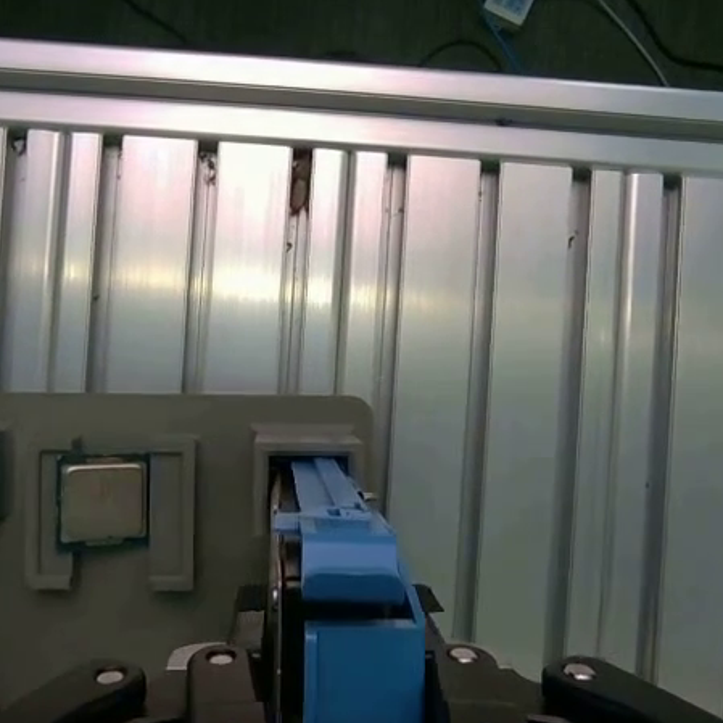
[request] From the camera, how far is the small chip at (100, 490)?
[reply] around 9.7in
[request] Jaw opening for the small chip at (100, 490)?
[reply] around 1.3in
